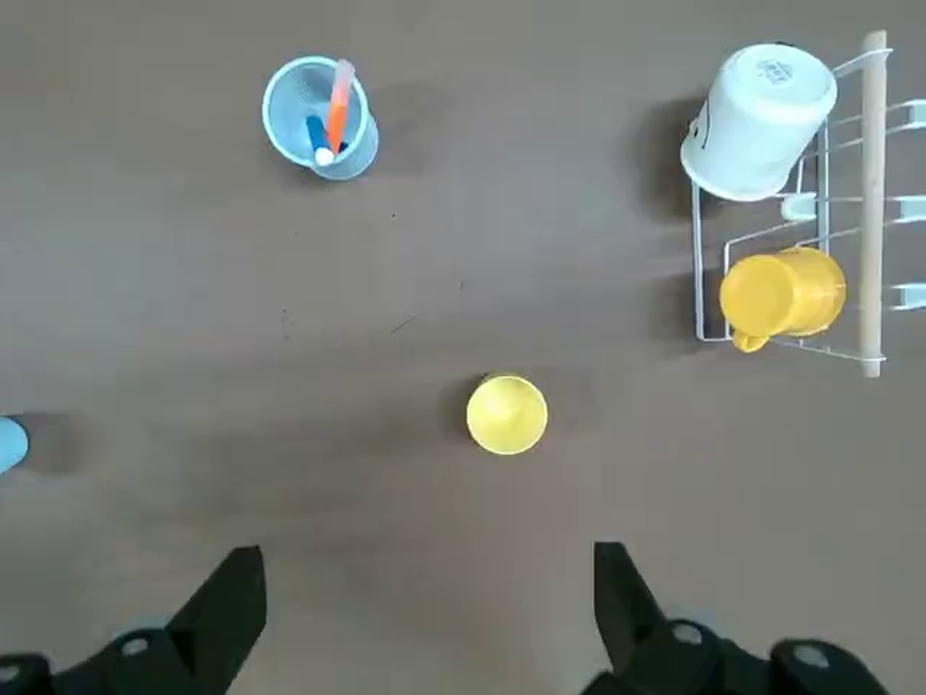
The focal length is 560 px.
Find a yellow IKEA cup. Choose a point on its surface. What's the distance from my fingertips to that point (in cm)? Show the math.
Where the fingertips would meet: at (434, 546), depth ≈ 15.6 cm
Yellow IKEA cup: at (786, 293), depth ≈ 43.0 cm
Ahead = object depth - fingertip depth = 43.0 - 15.6 = 27.4 cm
Right of the fingertips ≈ 25.7 cm
Down from the fingertips ≈ -9.9 cm
Straight-line distance = √(ahead² + right² + down²) = √(27.4² + 25.7² + (-9.9)²) = 38.8 cm
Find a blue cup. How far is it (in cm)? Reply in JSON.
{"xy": [297, 94], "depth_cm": 50.4}
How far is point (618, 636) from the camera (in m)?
0.116
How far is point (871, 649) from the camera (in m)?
0.652
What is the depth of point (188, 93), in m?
0.563
